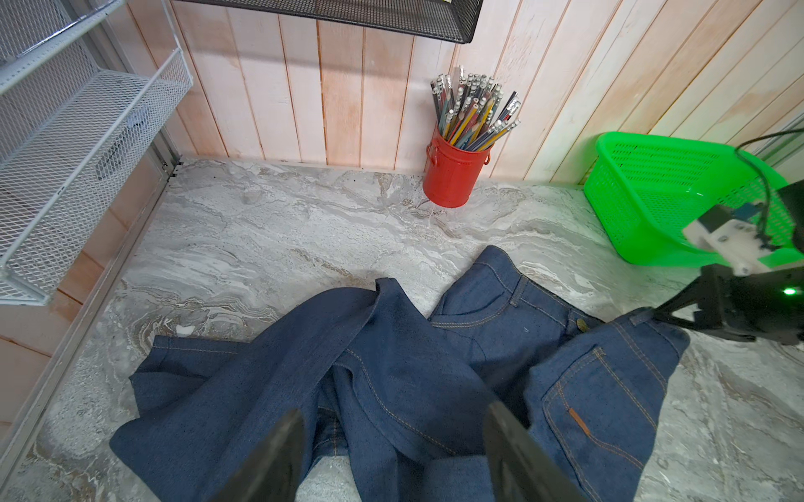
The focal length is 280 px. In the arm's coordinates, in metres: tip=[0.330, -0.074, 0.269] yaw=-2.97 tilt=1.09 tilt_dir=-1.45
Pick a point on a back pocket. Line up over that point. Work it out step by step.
Back pocket: pixel (605, 408)
Where the gripper would land: (364, 459)
Gap right in the picture ≈ 0.293 m
Gap up in the picture ≈ 0.049 m
Picture right, in the arm's axes = (cos(yaw), sin(yaw)) = (cos(-2.97), sin(-2.97)) = (-0.985, -0.171)
Picture up, in the arm's axes = (-sin(yaw), cos(yaw)) = (0.171, -0.985)
Move = gap right × picture right + gap up × picture up = 0.293 × (-0.985, -0.171) + 0.049 × (0.171, -0.985) = (-0.280, -0.098) m
Target = tip + move = (0.330, -0.074) + (-0.280, -0.098) = (0.050, -0.172) m
Distance to move = √((-0.280)² + (-0.098)²) = 0.297 m
Lined up before moving (within 0.02 m)? 0.297 ≥ 0.02, so no
